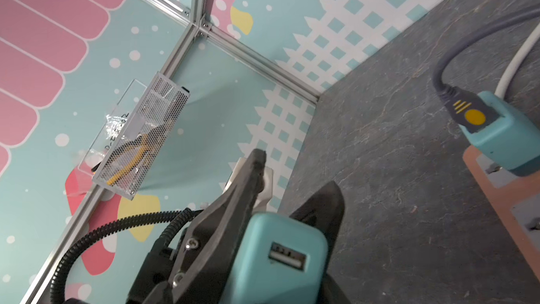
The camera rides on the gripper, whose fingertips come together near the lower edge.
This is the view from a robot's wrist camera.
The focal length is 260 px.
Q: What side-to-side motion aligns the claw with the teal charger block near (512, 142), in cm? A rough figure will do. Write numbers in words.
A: right by seventeen centimetres
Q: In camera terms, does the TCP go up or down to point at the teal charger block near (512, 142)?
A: up
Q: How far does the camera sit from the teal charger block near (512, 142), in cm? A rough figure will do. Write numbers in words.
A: seventeen centimetres
